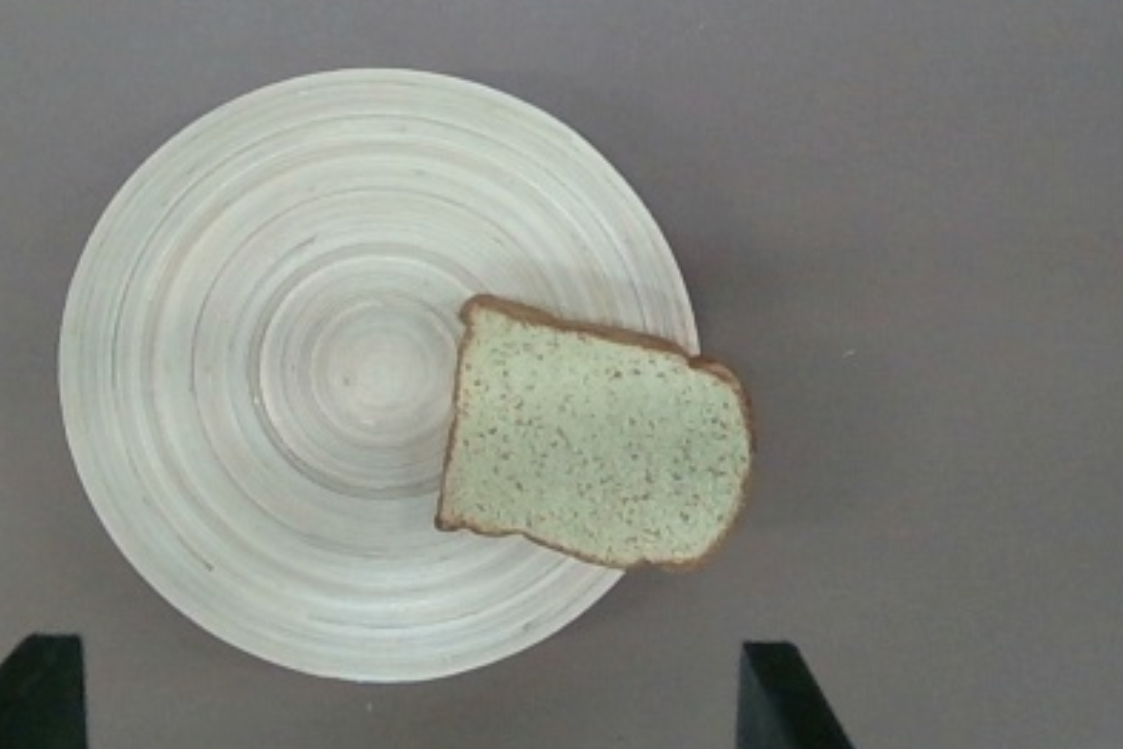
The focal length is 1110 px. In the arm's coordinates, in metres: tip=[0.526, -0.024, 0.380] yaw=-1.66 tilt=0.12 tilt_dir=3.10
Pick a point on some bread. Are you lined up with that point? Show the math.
Bread: at (601, 444)
Going straight down, the gripper lands at: (459, 218)
Error right in the image ≈ 0.064 m
Error up in the image ≈ -0.101 m
Image right, in the arm's axes = (cos(yaw), sin(yaw)) = (cos(-1.66), sin(-1.66)) = (-0.089, -0.996)
Image up, in the arm's axes = (-sin(yaw), cos(yaw)) = (0.996, -0.089)
Move = error right * image right + error up * image up = 0.064 * (-0.089, -0.996) + (-0.101) * (0.996, -0.089) = (-0.106, -0.055) m
Goal = tip + move = (0.526, -0.024) + (-0.106, -0.055) = (0.420, -0.079) m
Distance to move = sqrt((-0.106)^2 + (-0.055)^2) = 0.119 m
Lined up (within 0.02 m)? 0.119 >= 0.02, so no
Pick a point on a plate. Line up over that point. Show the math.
Plate: at (258, 347)
Going straight down, the gripper lands at: (459, 218)
Error right in the image ≈ -0.100 m
Error up in the image ≈ -0.063 m
Image right, in the arm's axes = (cos(yaw), sin(yaw)) = (cos(-1.66), sin(-1.66)) = (-0.089, -0.996)
Image up, in the arm's axes = (-sin(yaw), cos(yaw)) = (0.996, -0.089)
Move = error right * image right + error up * image up = -0.100 * (-0.089, -0.996) + (-0.063) * (0.996, -0.089) = (-0.054, 0.105) m
Goal = tip + move = (0.526, -0.024) + (-0.054, 0.105) = (0.472, 0.081) m
Distance to move = sqrt((-0.054)^2 + 0.105^2) = 0.118 m
Already lined up (within 0.02 m)? 0.118 >= 0.02, so no
